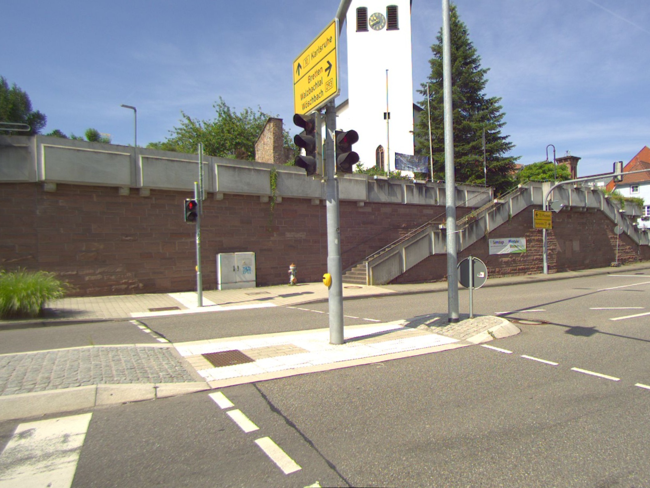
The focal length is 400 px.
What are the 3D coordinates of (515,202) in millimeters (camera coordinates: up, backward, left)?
(2240, -21901, -10758)

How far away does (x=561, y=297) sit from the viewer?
11.1 metres

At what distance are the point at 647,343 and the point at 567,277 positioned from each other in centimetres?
1573

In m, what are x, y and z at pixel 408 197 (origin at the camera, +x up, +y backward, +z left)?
(2.40, -21.13, -4.45)

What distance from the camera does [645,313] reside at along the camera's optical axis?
846 cm

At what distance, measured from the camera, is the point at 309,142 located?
600cm

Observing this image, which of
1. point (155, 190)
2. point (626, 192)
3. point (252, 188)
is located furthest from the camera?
point (626, 192)

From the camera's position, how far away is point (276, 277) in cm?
1699

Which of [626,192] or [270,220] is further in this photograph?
[626,192]

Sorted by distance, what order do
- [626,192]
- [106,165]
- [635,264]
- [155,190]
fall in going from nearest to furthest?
[106,165], [155,190], [635,264], [626,192]

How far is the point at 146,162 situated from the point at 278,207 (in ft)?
17.5

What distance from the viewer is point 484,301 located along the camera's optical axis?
10.6m

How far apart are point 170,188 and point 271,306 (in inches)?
255

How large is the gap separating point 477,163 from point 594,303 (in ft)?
66.4

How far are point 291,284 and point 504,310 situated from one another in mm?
8810

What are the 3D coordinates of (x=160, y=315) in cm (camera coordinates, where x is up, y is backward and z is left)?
(-162, -972, 386)

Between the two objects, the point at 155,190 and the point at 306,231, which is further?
the point at 306,231

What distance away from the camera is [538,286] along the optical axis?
50.0 ft

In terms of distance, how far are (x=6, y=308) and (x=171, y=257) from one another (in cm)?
554

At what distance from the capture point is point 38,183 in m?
12.3

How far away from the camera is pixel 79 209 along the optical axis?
1293 cm

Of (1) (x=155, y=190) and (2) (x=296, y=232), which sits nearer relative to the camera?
(1) (x=155, y=190)

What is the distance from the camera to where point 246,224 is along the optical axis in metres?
16.2
